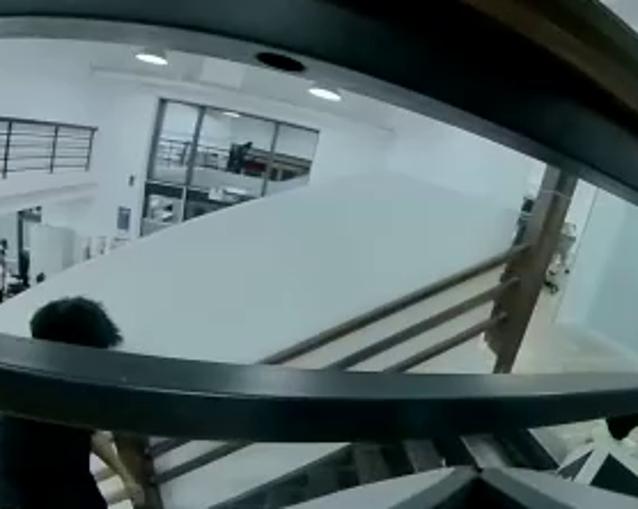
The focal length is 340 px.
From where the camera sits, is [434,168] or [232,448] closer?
[232,448]

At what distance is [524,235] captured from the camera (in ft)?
5.402

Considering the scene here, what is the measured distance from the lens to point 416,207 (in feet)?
5.388

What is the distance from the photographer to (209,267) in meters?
1.693

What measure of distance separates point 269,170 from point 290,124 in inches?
40.58

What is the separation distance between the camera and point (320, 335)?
1700mm

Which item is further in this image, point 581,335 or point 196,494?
point 581,335

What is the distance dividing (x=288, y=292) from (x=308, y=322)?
174 millimetres

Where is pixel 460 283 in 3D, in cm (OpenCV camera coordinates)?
(69.1, 13.7, 163.9)

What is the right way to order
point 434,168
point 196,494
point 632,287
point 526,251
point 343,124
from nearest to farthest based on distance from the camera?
point 526,251 < point 196,494 < point 632,287 < point 434,168 < point 343,124

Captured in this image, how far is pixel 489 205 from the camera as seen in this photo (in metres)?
1.647

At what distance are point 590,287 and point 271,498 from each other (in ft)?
11.190

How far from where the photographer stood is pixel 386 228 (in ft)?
5.432

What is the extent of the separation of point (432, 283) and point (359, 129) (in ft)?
20.401

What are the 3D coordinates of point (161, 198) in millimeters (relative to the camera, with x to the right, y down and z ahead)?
(-3369, -1197, 7861)

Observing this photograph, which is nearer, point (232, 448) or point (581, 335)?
point (232, 448)

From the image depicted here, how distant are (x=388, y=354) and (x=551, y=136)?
1.727 meters

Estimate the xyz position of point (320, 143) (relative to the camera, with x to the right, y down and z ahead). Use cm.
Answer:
(-5.0, -227.7, 738.5)

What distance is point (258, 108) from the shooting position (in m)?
7.174

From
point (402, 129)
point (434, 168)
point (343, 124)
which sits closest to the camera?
point (434, 168)

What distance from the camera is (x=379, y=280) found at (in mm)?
1692

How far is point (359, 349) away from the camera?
5.703 feet

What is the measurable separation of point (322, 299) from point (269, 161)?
647.8cm
